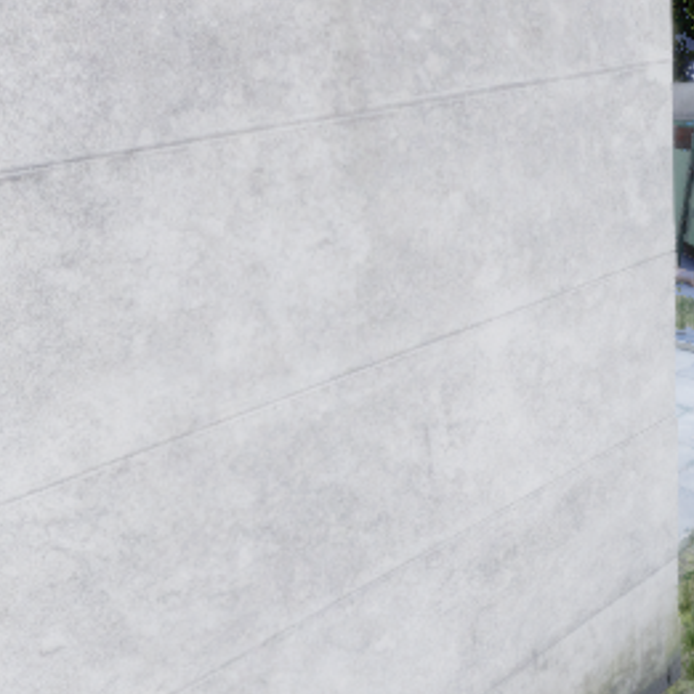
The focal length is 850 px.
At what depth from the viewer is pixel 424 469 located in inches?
204

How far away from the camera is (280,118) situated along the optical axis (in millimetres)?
4178

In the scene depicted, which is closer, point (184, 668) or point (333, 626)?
point (184, 668)

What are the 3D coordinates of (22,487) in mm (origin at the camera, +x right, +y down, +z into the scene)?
(-1392, 611, 3862)

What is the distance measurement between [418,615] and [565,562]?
138 centimetres

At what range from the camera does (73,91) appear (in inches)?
143

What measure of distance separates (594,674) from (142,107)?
17.9 feet

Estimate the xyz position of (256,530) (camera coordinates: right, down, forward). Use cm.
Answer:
(-46, 97, 459)

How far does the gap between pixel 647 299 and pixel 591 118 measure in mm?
1477

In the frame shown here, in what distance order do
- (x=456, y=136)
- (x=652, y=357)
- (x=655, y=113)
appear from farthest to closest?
(x=652, y=357) → (x=655, y=113) → (x=456, y=136)

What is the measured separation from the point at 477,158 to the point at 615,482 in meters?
2.85

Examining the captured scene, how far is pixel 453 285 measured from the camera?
5016 mm

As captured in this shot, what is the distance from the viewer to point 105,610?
420cm

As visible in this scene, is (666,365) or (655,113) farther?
(666,365)

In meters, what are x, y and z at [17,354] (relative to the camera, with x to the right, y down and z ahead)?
(-1.37, 0.03, 3.74)

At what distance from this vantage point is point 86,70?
12.0ft

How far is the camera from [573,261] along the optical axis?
219 inches

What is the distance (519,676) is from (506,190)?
11.5 feet

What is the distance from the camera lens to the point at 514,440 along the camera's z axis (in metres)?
5.59

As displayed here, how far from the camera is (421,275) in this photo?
487cm

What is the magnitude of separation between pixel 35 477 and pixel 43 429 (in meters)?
0.22

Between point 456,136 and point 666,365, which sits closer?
point 456,136

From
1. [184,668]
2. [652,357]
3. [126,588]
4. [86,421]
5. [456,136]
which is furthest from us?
[652,357]
